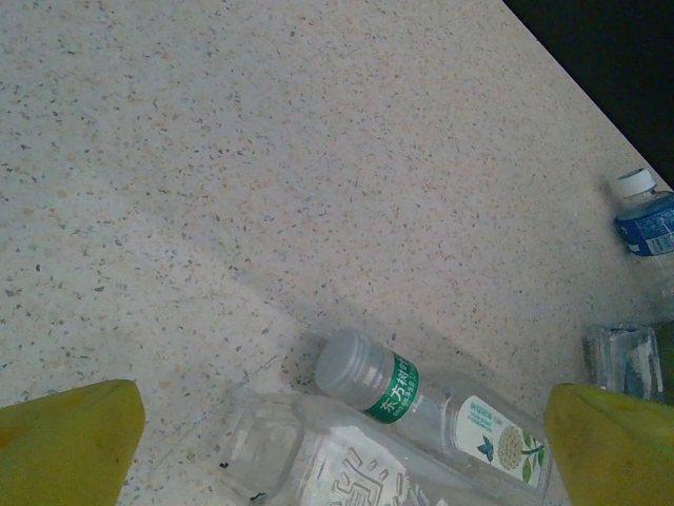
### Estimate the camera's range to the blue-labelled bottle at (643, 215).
The camera is 43.5 cm from the blue-labelled bottle at (643, 215).

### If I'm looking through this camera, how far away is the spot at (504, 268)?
It's roughly 36.3 cm from the lens.

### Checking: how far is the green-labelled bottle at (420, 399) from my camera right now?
Looks like 23.2 cm.

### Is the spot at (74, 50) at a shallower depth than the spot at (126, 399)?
no

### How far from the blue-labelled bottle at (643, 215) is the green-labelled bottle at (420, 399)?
Close to 36.8 cm.

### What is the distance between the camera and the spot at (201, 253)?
About 23.8 cm.

